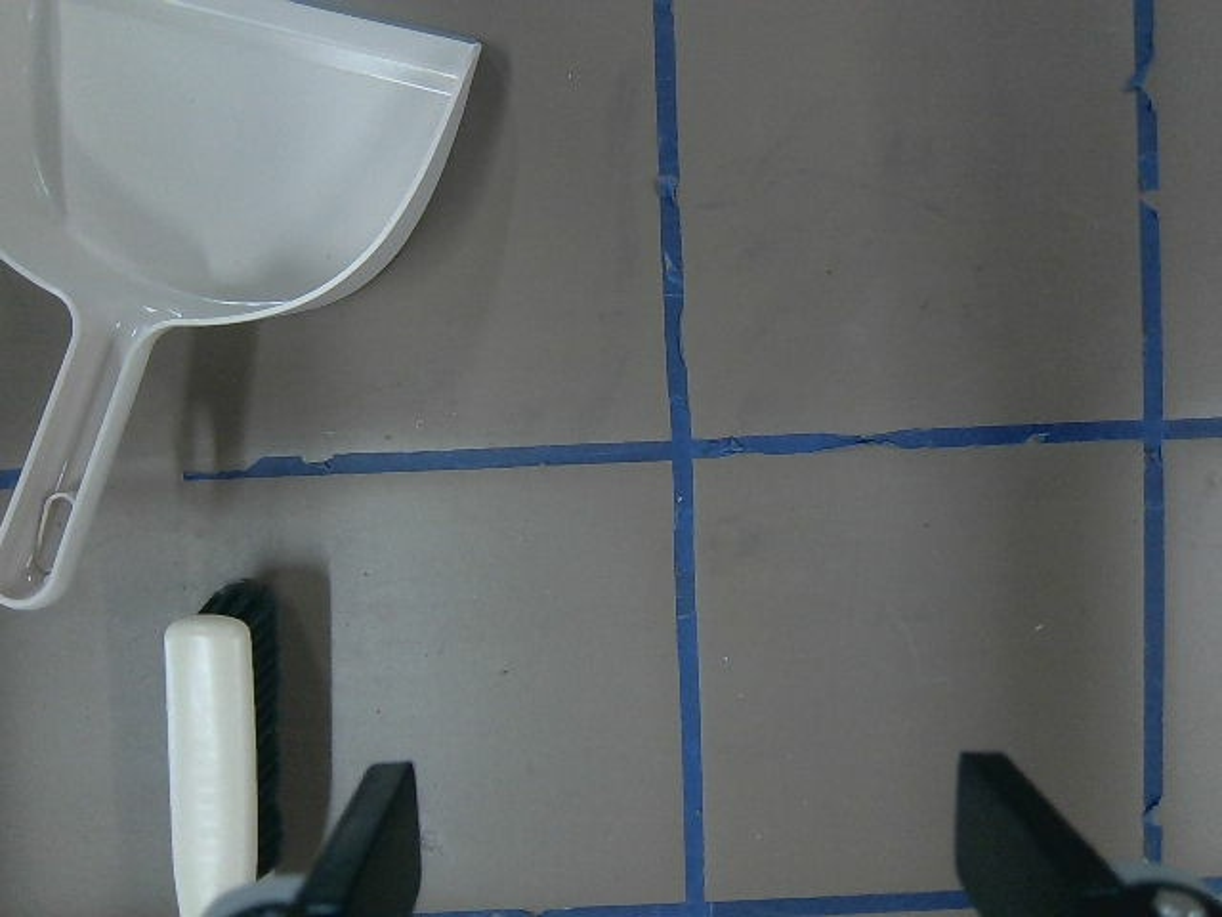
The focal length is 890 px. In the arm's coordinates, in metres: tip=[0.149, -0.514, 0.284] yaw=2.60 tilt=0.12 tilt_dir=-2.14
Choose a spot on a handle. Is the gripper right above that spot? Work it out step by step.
Handle: pixel (62, 482)
Spot straight below the gripper: (639, 579)
Offset right in the picture ~ -0.241 m
Offset up in the picture ~ 0.055 m
Picture right, in the arm's axes = (cos(yaw), sin(yaw)) = (cos(2.60), sin(2.60)) = (-0.857, 0.516)
Picture up, in the arm's axes = (-sin(yaw), cos(yaw)) = (-0.516, -0.857)
Move = offset right * picture right + offset up * picture up = -0.241 * (-0.857, 0.516) + 0.055 * (-0.516, -0.857) = (0.178, -0.171) m
Target = tip + move = (0.149, -0.514) + (0.178, -0.171) = (0.327, -0.685) m
Distance to move = sqrt(0.178**2 + (-0.171)**2) = 0.247 m
Lined up (within 0.02 m)? 0.247 >= 0.02, so no
